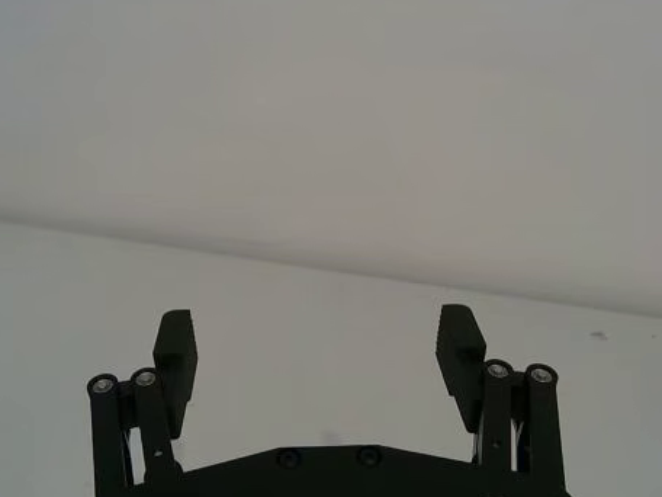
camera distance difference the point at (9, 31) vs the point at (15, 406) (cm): 11
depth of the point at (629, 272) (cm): 39
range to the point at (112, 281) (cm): 41
